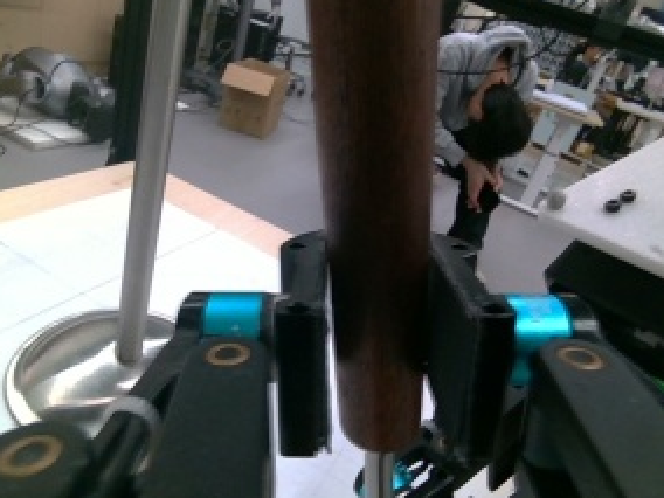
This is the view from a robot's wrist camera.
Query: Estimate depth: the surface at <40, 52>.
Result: Approximately 89.8 in
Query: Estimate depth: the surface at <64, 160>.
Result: Approximately 81.2 in
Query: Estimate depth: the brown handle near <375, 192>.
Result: Approximately 3.3 in
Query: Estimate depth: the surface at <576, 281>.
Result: Approximately 5.7 in
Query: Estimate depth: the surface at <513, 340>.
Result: Approximately 3.0 in
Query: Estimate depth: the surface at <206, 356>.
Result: Approximately 2.8 in
